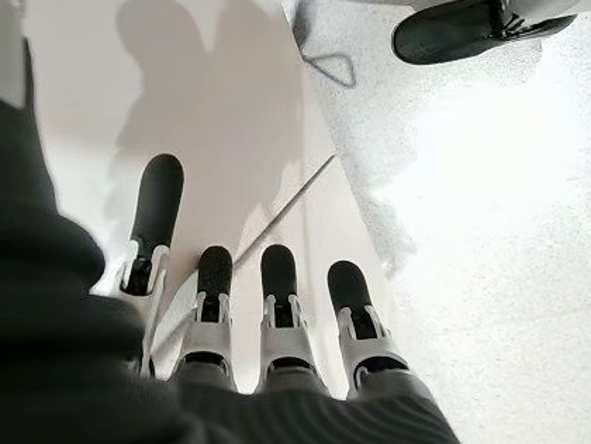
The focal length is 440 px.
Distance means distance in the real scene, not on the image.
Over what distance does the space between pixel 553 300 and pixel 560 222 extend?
0.325 feet

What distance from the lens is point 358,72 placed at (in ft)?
1.885

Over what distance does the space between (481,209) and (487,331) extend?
0.161m

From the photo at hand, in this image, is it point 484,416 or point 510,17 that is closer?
point 510,17

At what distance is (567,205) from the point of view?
1.910ft

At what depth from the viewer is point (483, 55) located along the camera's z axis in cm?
55.2

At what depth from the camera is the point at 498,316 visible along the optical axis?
2.061ft

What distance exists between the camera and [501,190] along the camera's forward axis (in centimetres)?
58.9

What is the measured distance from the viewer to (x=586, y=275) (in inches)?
23.64

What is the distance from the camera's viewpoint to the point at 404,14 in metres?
0.549

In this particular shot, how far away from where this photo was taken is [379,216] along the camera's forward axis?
61.8cm

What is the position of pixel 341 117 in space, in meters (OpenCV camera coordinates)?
(0.060, -0.140, 0.592)

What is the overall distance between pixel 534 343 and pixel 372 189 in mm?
270

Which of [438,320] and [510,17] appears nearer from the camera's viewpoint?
[510,17]

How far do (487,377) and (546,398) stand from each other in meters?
0.069

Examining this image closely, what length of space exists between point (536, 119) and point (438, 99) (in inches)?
4.24

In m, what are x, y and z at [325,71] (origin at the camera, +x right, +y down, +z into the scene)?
(0.040, -0.201, 0.579)

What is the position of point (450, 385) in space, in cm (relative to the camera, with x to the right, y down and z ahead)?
(20.0, 21.3, 66.1)

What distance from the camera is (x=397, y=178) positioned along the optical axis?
1.977 feet

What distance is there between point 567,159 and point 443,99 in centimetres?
15.1
